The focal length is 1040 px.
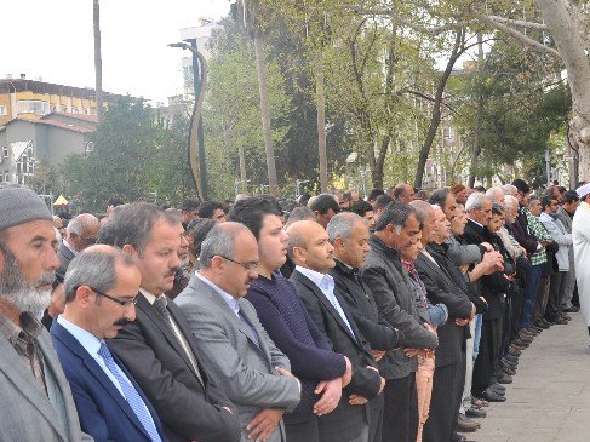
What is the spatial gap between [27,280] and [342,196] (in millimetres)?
9541

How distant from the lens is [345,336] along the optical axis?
5464mm

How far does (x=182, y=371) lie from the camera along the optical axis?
156 inches

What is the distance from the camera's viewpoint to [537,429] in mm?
8600

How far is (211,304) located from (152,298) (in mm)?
444

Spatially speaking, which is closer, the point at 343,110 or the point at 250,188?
the point at 343,110

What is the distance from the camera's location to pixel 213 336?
4.38 m

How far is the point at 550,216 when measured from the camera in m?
14.7

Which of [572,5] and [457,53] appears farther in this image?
[457,53]

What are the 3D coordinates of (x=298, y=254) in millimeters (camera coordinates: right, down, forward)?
(18, 179, 5476)

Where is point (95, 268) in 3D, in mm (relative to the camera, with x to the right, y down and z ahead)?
(-700, 165, 3610)

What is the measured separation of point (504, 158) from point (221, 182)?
18.5 m

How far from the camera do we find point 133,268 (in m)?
3.63

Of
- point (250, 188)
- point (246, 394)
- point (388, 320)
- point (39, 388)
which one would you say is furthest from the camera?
point (250, 188)

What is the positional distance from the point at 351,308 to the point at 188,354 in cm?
187

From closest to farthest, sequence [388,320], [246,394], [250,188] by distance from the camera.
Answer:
[246,394] < [388,320] < [250,188]

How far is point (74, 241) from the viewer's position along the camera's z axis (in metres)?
7.31

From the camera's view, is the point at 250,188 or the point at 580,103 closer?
the point at 580,103

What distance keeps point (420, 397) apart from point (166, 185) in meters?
39.9

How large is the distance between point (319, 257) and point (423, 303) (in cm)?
180

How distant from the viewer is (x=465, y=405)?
31.4ft

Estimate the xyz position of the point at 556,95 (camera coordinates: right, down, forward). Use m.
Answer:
(10.05, -4.84, 40.11)

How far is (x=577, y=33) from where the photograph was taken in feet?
61.8
